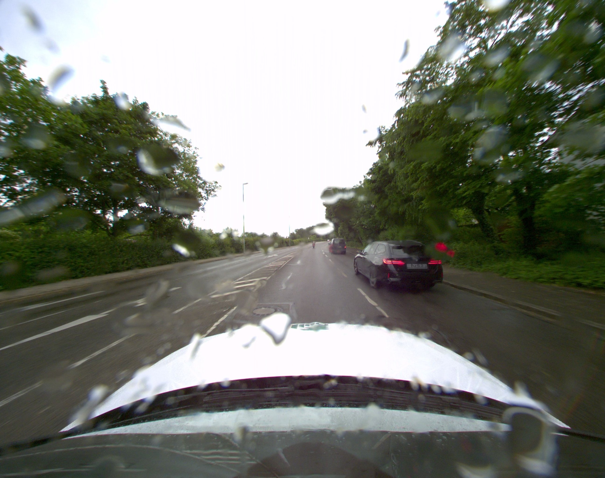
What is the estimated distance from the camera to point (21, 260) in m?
9.13

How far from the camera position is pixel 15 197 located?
1074 centimetres

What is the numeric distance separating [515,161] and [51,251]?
17.7 meters

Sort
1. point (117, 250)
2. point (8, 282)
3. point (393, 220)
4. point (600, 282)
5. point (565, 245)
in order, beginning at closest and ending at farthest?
point (600, 282) → point (565, 245) → point (8, 282) → point (117, 250) → point (393, 220)

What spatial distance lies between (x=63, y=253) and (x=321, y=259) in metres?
15.0

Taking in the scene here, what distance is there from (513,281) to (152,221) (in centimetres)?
2179

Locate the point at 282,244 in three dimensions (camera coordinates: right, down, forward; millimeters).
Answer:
(-6916, 1783, 63792)

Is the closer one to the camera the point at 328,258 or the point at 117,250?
the point at 117,250

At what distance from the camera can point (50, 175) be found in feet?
36.2

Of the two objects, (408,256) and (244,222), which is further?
(244,222)

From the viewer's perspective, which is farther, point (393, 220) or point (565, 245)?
point (393, 220)

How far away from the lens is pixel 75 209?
13691 mm

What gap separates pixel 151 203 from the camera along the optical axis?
17283 mm

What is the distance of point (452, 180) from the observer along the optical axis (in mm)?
8645

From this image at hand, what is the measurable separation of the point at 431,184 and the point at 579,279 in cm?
558

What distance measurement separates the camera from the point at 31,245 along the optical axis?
9610 millimetres

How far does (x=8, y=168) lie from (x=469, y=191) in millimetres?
18415

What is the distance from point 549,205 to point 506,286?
7.91 feet

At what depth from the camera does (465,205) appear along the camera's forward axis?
9.19 metres

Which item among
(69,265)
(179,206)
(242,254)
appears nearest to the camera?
(69,265)

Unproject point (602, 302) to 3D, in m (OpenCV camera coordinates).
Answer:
(6.31, 1.36, 4.83)

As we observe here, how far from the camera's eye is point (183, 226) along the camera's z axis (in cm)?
2417

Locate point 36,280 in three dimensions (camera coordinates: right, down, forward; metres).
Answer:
(-11.46, 1.80, 9.62)
